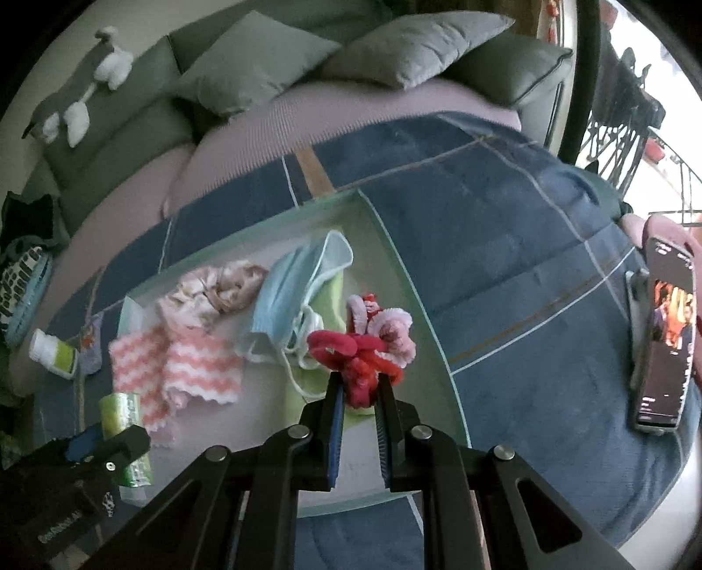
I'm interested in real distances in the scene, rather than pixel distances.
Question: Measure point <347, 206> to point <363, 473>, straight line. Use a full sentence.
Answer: The Euclidean distance from point <347, 206> to point <363, 473> measures 215mm.

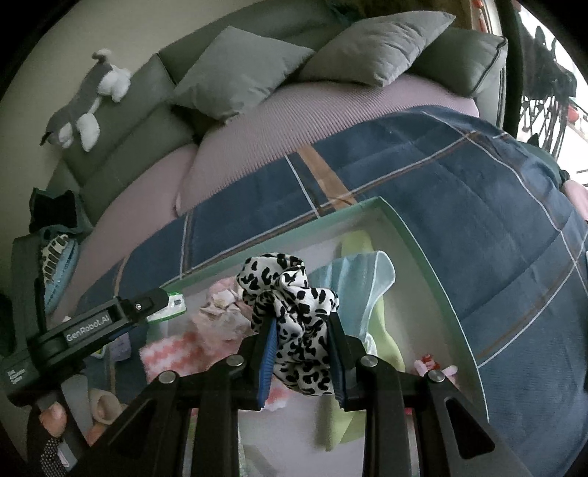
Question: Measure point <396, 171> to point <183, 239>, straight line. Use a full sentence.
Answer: The Euclidean distance from point <396, 171> to point <183, 239> measures 321mm.

